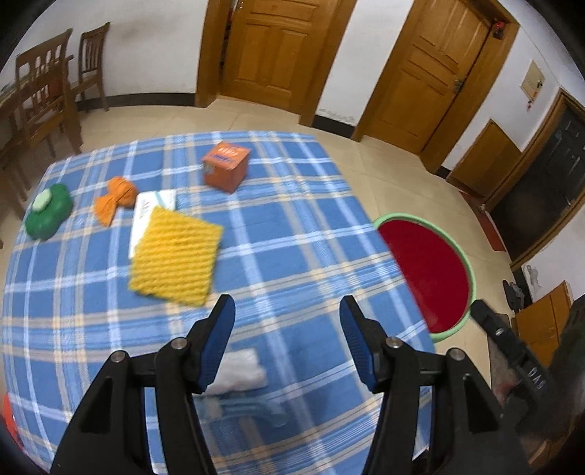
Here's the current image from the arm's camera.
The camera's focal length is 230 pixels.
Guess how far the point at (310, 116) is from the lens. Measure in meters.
1.57 m
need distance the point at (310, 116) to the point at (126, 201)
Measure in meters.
1.69 m
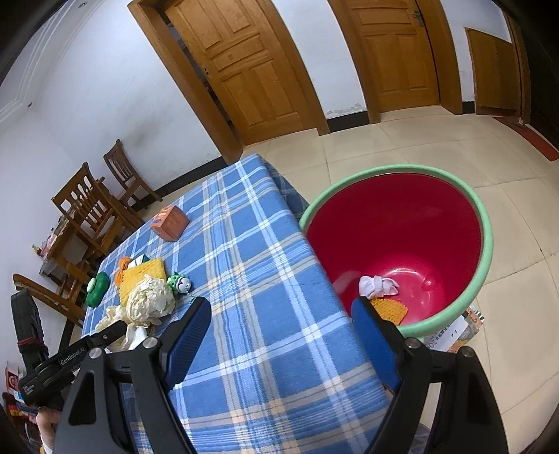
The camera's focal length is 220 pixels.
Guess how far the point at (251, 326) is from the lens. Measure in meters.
0.19 m
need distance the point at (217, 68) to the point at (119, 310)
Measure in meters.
2.08 m
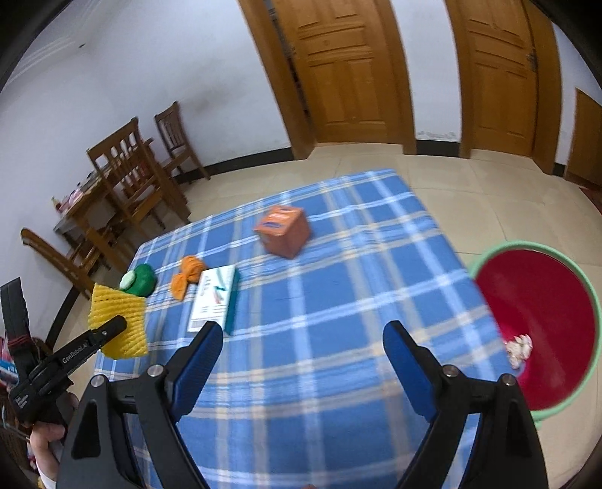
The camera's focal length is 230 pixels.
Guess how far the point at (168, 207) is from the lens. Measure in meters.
2.02 m
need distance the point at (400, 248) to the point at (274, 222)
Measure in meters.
0.15 m
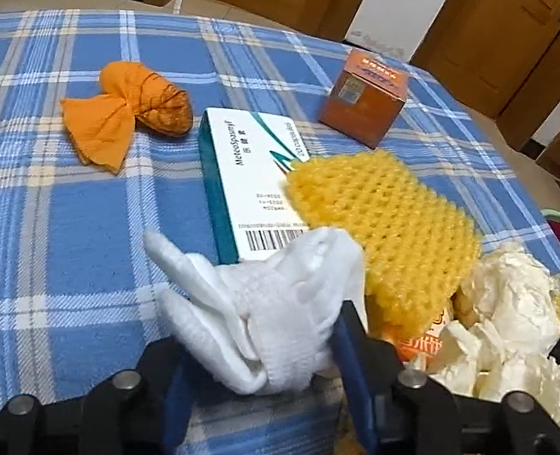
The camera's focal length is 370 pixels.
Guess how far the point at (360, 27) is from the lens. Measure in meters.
1.54 m
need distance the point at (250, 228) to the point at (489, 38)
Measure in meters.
2.23 m
